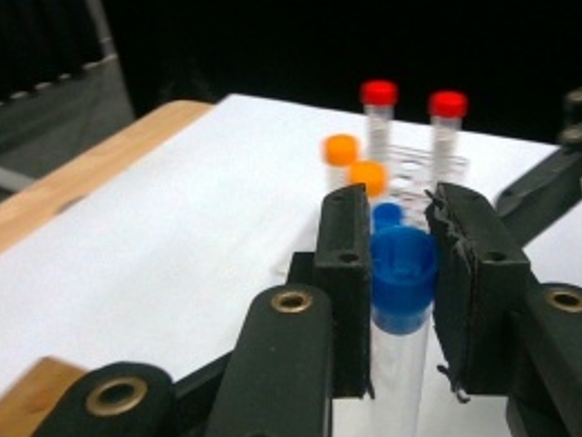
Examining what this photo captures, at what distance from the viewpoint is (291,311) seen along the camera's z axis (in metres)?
0.07

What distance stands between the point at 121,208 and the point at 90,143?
5.178 feet

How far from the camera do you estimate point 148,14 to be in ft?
4.52

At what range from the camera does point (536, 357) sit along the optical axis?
0.203 feet

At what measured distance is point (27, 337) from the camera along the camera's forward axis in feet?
1.14

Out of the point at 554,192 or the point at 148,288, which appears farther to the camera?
the point at 148,288

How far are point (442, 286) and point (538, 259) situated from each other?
31.5 centimetres

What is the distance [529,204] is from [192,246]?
293 millimetres

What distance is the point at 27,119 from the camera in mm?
2122

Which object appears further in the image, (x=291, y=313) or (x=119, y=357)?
(x=119, y=357)

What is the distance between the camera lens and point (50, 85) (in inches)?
92.33

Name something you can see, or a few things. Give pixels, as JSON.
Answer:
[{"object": "blue cap", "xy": [402, 277]}]

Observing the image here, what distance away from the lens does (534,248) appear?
0.36m

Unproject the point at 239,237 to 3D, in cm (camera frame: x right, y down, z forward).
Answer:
(-4.1, 1.6, 41.2)

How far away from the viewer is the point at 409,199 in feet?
1.05

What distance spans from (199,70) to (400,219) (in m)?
1.37

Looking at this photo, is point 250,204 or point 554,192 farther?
point 250,204

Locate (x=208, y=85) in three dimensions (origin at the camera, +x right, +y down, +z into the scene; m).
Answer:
(-0.244, -0.403, 1.508)
